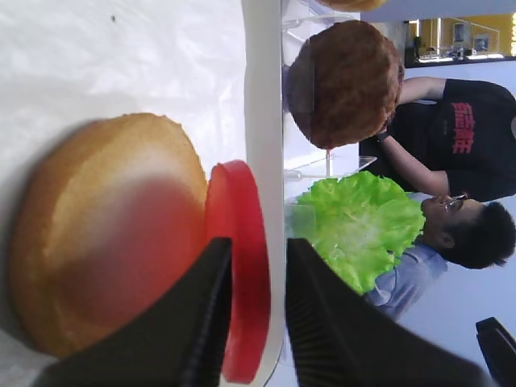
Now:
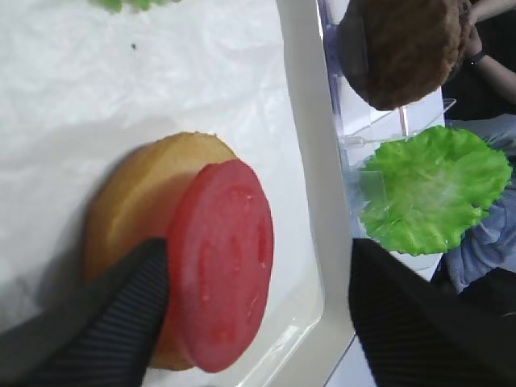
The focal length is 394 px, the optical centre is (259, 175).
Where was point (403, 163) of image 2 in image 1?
[332, 202]
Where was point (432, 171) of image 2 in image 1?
[357, 213]
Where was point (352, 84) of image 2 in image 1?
[297, 121]
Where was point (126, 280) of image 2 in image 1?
on the gripper
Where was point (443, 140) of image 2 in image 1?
[370, 185]
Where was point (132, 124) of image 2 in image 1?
[98, 94]
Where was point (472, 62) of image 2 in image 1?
[378, 140]
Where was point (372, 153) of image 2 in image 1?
[306, 190]
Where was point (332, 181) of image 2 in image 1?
[272, 206]
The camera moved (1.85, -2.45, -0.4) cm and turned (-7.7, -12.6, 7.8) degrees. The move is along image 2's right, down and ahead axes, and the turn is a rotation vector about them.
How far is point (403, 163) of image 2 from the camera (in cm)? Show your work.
Same point in image 1: (332, 202)
Lens distortion: small
Corrected for the turn = (332, 202) rotated by (7.7, 12.6, -7.8) degrees = (427, 132)
Parallax in y = 132 - 163 = -31 px
Pixels from centre = 132 - 175 = -43 px
Depth = (focal length * move down - pixels from centre * move ahead) / parallax = (394 * (-2.45) - (-43) * (-0.4)) / (-31) = (-965.3 - 17.2) / (-31) = -982.5 / (-31) = 31.7 cm
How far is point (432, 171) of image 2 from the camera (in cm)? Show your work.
Same point in image 1: (357, 213)
Lens distortion: small
Corrected for the turn = (357, 213) rotated by (7.7, 12.6, -7.8) degrees = (457, 140)
Parallax in y = 140 - 171 = -31 px
Pixels from centre = 140 - 175 = -35 px
Depth = (focal length * move down - pixels from centre * move ahead) / parallax = (394 * (-2.45) - (-35) * (-0.4)) / (-31) = (-965.3 - 14) / (-31) = -979.3 / (-31) = 31.6 cm
